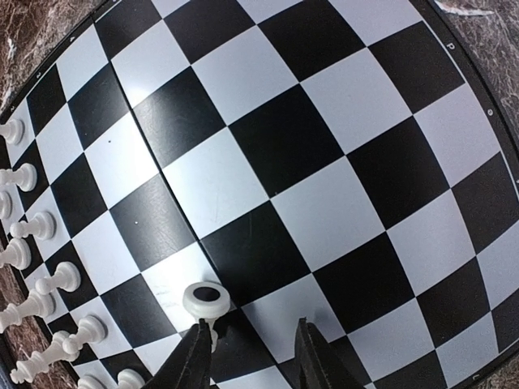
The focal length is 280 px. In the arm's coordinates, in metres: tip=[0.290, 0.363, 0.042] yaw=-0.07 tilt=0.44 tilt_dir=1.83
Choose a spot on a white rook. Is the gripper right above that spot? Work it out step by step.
White rook: pixel (24, 177)
Where the gripper would land: (257, 323)
Gap right in the image ≈ -0.126 m
Gap up in the image ≈ 0.061 m
Image right, in the arm's axes = (cos(yaw), sin(yaw)) = (cos(-0.07), sin(-0.07)) = (0.998, -0.070)
Image up, in the arm's axes = (-sin(yaw), cos(yaw)) = (0.070, 0.998)
Move = gap right · image right + gap up · image up = -0.126 · (0.998, -0.070) + 0.061 · (0.070, 0.998) = (-0.121, 0.070) m
New position = tip + move = (0.290, 0.363) + (-0.121, 0.070) = (0.169, 0.433) m
Distance to move = √((-0.121)² + 0.070²) = 0.140 m
Lined up (within 0.02 m)? 0.140 ≥ 0.02, so no
